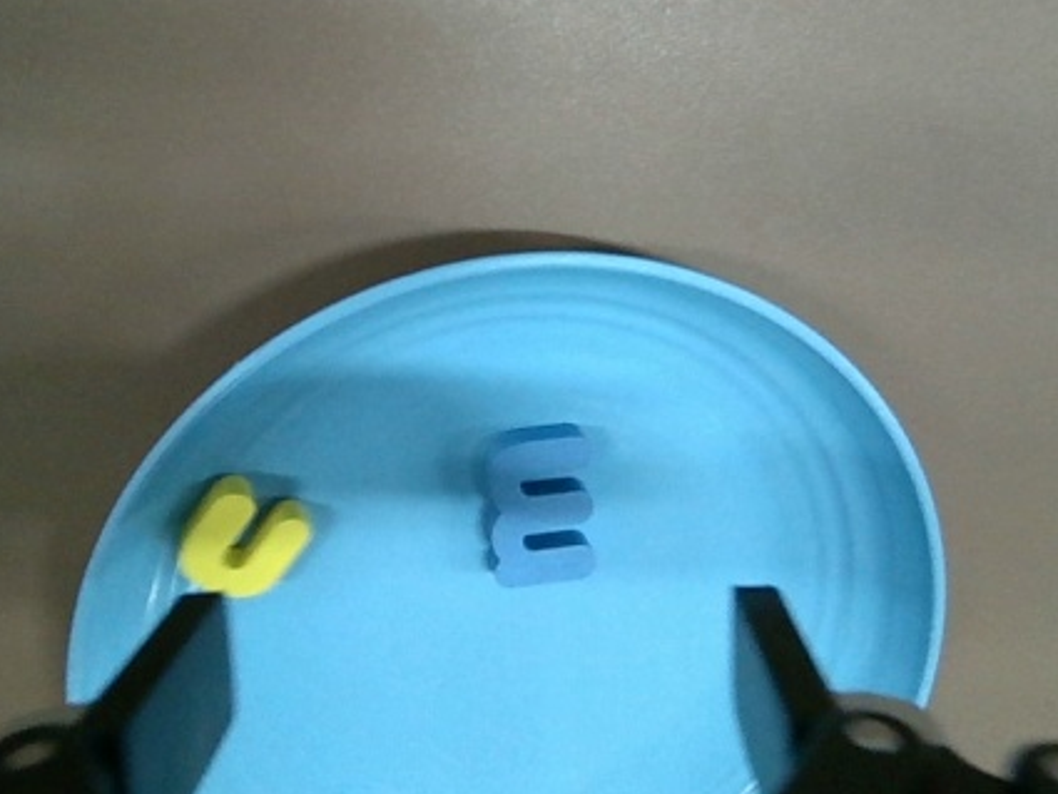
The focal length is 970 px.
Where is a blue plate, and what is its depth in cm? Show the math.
Pixel: (426, 705)
Opposite edges: (95, 552), (939, 552)
Size in pixels = 939 - 95 = 844 px
Physical size ≈ 18.5 cm
Depth = focal length * physical size / size in pixels = 970 * 18.5 / 844 = 21.3 cm
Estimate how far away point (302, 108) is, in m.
0.20
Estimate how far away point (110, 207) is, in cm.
19.8
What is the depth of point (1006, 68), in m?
0.23
